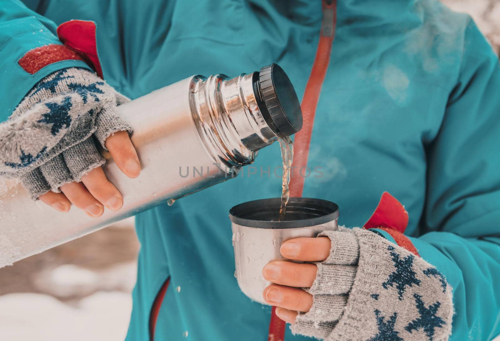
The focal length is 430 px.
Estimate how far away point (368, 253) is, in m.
0.323
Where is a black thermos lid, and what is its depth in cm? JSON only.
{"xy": [278, 101], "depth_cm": 30.7}
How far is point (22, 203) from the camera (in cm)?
35.0
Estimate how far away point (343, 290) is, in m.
0.320
